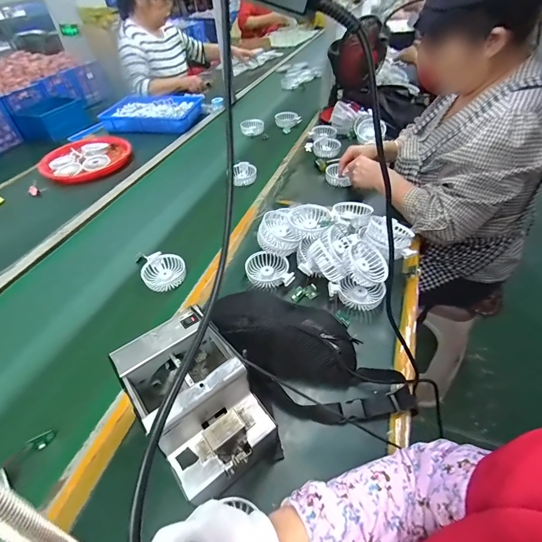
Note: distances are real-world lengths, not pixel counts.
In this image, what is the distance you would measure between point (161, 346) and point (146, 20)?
154.8cm

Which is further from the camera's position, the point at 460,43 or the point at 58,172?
the point at 58,172

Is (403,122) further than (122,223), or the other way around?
(403,122)

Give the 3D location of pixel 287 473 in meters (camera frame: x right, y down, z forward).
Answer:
(0.023, 0.285, 0.446)

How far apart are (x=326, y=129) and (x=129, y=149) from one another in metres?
0.68

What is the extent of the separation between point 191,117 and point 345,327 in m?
1.04

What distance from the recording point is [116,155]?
3.518ft

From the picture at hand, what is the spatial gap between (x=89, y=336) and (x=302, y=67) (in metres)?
1.62

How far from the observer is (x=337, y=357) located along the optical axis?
1.607 feet

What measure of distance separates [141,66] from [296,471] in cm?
164.2

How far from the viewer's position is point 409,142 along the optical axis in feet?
2.71

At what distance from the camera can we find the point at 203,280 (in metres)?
0.66

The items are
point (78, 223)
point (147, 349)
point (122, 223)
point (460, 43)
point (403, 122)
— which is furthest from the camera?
point (403, 122)

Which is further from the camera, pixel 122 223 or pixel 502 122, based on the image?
pixel 122 223

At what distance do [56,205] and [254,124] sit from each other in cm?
71.5

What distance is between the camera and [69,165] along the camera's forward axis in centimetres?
102.4

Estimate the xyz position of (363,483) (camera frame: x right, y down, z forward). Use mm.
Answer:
(96, 222, 331)

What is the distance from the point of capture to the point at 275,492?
16.99 inches

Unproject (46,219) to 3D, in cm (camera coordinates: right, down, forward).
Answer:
(-70.1, -16.1, 98.6)

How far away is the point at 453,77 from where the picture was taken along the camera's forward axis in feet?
2.07

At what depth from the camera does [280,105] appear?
125.6cm

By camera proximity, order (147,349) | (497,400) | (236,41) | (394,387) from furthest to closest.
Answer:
(236,41), (497,400), (394,387), (147,349)

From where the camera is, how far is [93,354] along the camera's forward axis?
22.66 inches
